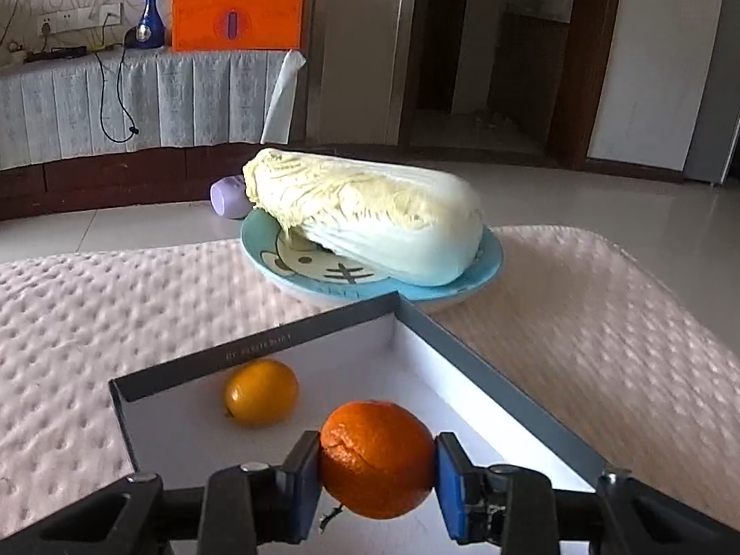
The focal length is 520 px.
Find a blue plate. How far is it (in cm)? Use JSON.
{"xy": [485, 277], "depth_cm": 36.5}
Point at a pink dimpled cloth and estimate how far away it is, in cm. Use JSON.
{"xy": [3, 360], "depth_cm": 27.6}
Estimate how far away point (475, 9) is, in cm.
286.5
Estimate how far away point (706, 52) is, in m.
2.147
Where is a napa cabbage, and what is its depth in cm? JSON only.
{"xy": [375, 212], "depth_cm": 35.2}
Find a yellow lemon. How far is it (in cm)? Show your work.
Position in the image: (261, 391)
Opposite edges: (223, 403), (298, 384)
Size in pixels = √((298 - 223)² + (403 - 384)²) = 77 px
Actual size ≈ 3.9 cm
Depth = focal length × actual size / size in pixels = 520 × 3.9 / 77 = 26.3 cm
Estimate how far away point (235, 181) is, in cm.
151.4
